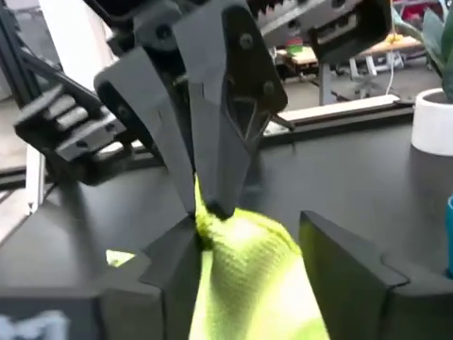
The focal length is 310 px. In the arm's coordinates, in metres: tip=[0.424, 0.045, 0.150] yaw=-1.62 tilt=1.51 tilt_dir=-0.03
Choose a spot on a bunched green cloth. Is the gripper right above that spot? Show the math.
Bunched green cloth: at (247, 264)
Spot straight below the gripper: (250, 223)
Gap right in the picture ≈ -0.002 m
Gap up in the picture ≈ -0.015 m
Picture right, in the arm's axes = (cos(yaw), sin(yaw)) = (cos(-1.62), sin(-1.62)) = (-0.049, -0.999)
Picture up, in the arm's axes = (-sin(yaw), cos(yaw)) = (0.999, -0.049)
Move = gap right × picture right + gap up × picture up = -0.002 × (-0.049, -0.999) + (-0.015) × (0.999, -0.049) = (-0.015, 0.003) m
Target = tip + move = (0.424, 0.045) + (-0.015, 0.003) = (0.409, 0.048) m
Length of the move = √((-0.015)² + 0.003²) = 0.015 m
Lined up (within 0.02 m)? 0.015 < 0.02, so yes
